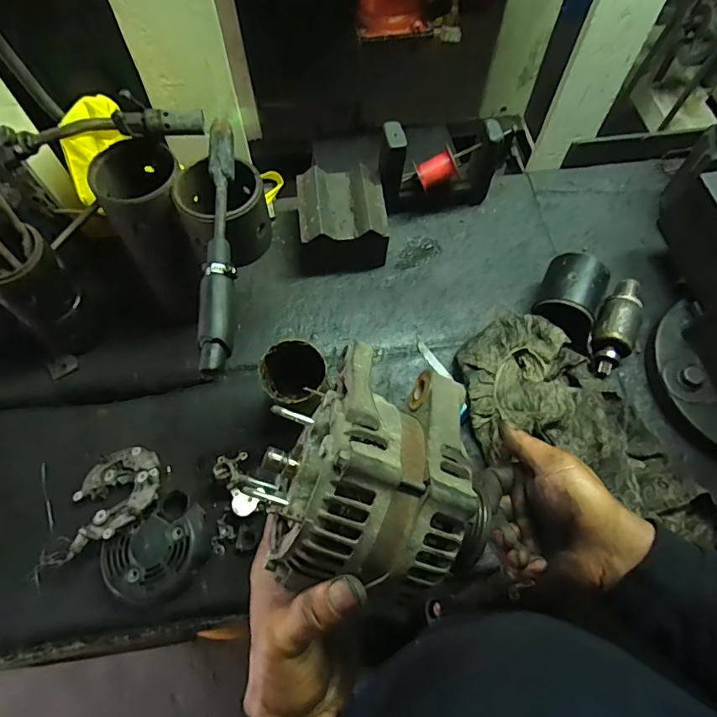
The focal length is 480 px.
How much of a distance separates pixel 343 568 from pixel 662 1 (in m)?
0.876

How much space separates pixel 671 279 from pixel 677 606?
52.9cm

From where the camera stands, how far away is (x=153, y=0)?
60.5 centimetres

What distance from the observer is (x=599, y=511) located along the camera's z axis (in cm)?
34.6

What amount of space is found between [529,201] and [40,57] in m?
1.870

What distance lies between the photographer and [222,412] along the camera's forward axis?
0.631 meters

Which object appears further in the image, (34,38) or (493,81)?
(34,38)

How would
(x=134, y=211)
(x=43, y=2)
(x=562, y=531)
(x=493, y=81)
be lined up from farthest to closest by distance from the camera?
(x=43, y=2) → (x=493, y=81) → (x=134, y=211) → (x=562, y=531)

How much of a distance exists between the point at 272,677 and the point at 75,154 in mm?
584

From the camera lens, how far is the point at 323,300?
0.695 metres

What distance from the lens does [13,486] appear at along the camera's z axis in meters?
0.576

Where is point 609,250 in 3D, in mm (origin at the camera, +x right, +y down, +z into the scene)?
(381, -163, 730)

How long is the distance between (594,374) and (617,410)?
5.7cm

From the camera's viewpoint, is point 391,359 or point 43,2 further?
point 43,2

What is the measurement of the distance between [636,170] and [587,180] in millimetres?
90

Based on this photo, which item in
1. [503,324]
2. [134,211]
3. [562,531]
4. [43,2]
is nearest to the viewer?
[562,531]

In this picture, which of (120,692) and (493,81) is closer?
(493,81)

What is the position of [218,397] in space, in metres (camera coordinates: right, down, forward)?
(-0.186, 0.052, 0.641)

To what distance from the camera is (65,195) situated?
2.079ft

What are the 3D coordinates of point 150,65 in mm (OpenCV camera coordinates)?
(-290, -410, 673)

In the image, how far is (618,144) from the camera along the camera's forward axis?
0.786m

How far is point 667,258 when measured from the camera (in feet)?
2.278

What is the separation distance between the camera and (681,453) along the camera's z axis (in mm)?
602
